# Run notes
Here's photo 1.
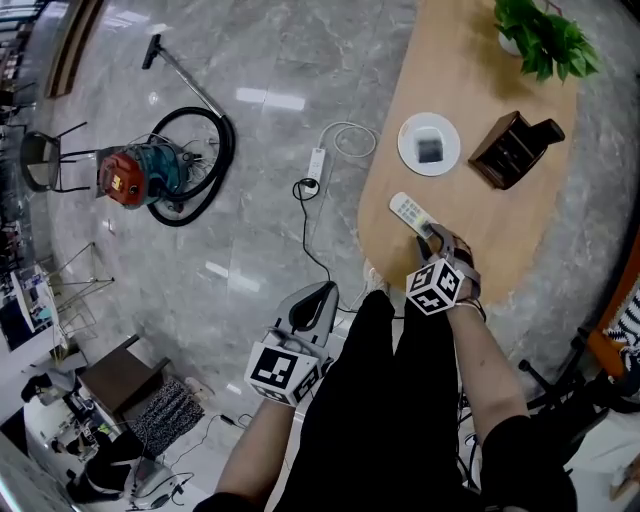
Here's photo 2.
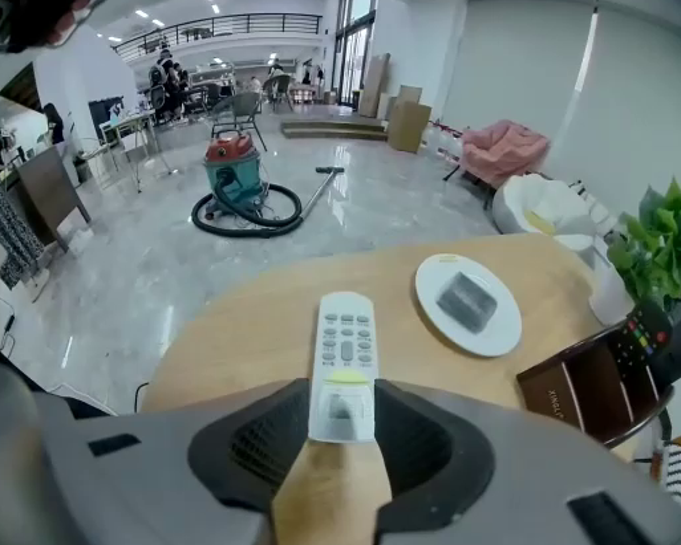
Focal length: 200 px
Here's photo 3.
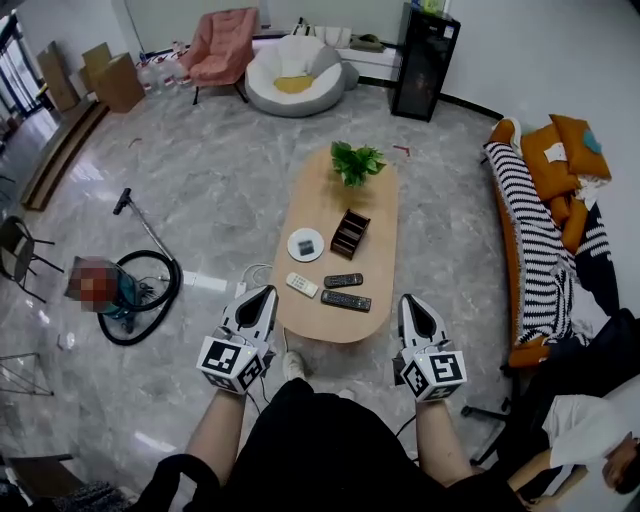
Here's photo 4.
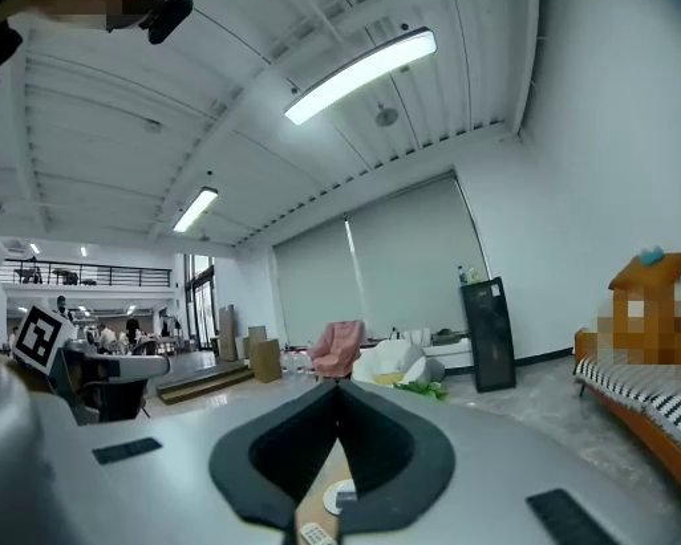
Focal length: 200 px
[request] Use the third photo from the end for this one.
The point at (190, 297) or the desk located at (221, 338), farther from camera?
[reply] That would be the point at (190, 297).
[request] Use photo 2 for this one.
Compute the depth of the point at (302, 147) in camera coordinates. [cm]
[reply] Looks like 221.1 cm.
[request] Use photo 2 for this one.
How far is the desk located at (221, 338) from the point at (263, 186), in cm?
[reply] ~126.3 cm
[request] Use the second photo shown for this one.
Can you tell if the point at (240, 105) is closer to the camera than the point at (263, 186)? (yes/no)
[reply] No.
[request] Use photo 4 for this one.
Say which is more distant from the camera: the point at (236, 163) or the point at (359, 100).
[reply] It's the point at (236, 163).
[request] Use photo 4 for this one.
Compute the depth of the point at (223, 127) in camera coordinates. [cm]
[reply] That's 137.3 cm.
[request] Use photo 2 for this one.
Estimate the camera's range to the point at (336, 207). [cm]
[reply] Roughly 126.9 cm.
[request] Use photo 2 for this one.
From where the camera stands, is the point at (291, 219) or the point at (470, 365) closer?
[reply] The point at (470, 365), I think.
